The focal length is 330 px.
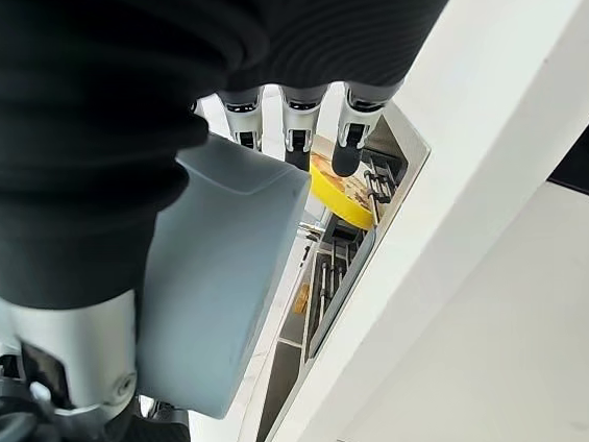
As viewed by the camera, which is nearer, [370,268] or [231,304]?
[231,304]

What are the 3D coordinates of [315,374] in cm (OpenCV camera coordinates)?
(2.5, 18.3, 38.1)

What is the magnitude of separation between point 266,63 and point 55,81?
0.044m

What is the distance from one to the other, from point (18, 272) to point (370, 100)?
107mm

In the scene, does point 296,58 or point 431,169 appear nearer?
point 296,58

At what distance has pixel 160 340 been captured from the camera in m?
0.084

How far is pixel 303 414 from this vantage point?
1.226ft

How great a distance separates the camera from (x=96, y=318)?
2.34 inches

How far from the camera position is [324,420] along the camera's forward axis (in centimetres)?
35.4

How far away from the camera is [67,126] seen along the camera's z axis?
0.042m

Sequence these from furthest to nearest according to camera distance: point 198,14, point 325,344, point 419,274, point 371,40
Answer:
point 325,344 > point 419,274 > point 371,40 > point 198,14

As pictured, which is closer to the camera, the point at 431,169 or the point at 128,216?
the point at 128,216

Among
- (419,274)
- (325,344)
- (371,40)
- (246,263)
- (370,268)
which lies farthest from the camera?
(325,344)

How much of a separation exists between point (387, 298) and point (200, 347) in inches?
8.13

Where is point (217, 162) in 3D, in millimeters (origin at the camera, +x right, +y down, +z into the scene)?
(-24, -18, 99)

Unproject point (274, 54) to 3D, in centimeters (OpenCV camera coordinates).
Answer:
(-0.4, -3.4, 6.9)

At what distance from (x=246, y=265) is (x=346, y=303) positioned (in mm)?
290

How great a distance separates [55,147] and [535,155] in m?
0.231

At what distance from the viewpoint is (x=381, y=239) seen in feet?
1.045

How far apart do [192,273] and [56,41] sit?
6.1 centimetres

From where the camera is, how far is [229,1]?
0.050m

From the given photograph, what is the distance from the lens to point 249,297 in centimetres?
8.9

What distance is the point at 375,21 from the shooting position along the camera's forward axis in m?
0.066
